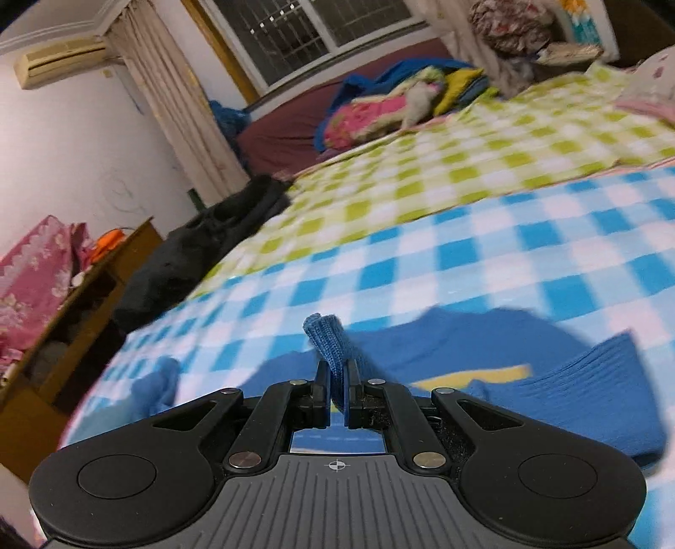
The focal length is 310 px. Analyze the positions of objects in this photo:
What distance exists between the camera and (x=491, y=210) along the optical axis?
402mm

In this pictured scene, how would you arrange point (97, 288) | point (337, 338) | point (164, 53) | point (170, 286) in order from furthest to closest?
point (164, 53) → point (97, 288) → point (170, 286) → point (337, 338)

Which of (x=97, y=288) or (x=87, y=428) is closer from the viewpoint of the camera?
(x=87, y=428)

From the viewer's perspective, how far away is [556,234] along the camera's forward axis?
308 mm

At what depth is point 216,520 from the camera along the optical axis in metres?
0.038

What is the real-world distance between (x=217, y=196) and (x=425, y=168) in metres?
1.878

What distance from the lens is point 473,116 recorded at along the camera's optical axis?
78.2 cm

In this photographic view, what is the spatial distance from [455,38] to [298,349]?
193.4 centimetres

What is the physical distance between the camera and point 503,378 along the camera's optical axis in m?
0.214

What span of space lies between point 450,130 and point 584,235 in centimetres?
62.4

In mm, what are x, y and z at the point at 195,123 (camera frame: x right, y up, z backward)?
(-1024, 1208, -1866)

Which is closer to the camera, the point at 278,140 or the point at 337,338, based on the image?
the point at 337,338

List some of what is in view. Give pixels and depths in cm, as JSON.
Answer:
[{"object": "wooden cabinet", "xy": [75, 303], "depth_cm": 97.3}]

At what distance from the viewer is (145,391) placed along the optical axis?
0.396 metres

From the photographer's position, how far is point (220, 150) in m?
1.994

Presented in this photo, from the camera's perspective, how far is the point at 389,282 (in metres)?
0.396

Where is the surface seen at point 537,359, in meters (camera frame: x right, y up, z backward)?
(0.155, -0.052, -0.206)

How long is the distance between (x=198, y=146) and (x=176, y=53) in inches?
32.75
